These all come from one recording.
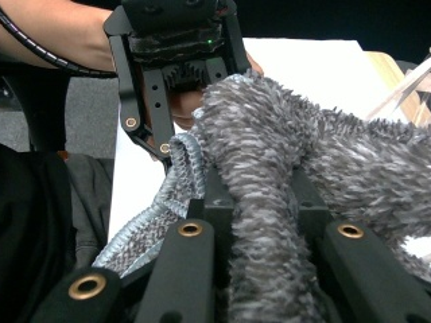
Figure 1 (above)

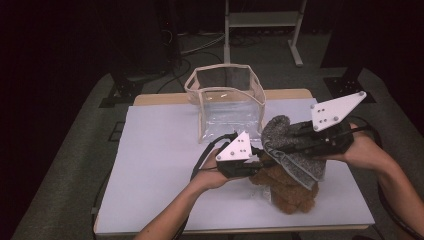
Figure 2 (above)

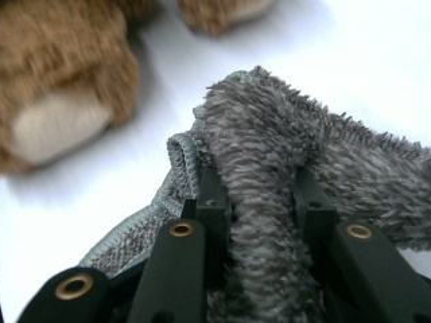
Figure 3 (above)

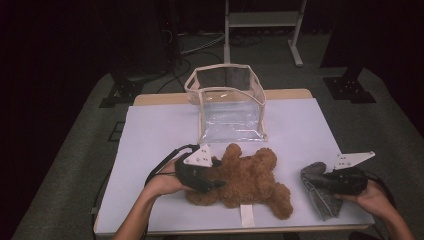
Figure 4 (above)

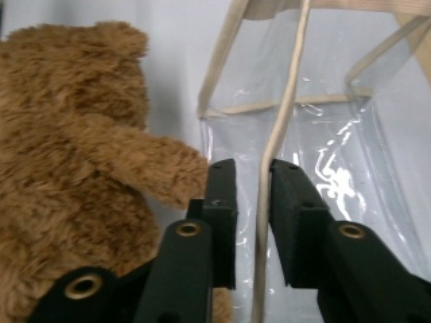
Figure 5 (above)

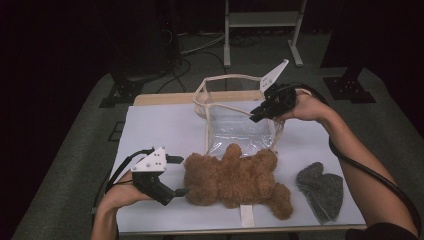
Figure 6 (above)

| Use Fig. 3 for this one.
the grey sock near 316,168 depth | 97 mm |
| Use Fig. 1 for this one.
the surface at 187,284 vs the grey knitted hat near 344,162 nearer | the surface at 187,284 |
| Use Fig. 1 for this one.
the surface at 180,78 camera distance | 174 mm |
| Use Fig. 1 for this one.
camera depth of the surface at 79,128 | 1284 mm |
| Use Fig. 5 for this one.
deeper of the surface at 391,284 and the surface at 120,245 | the surface at 120,245 |
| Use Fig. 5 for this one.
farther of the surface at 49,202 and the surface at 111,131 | the surface at 111,131 |
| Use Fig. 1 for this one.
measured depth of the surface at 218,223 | 74 mm |
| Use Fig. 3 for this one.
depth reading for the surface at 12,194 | 157 mm |
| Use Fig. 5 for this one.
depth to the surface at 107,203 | 193 mm |
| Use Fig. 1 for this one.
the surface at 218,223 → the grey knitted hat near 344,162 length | 48 mm |
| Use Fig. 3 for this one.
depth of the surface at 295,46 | 180 mm |
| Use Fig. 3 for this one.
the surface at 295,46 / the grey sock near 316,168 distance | 113 mm |
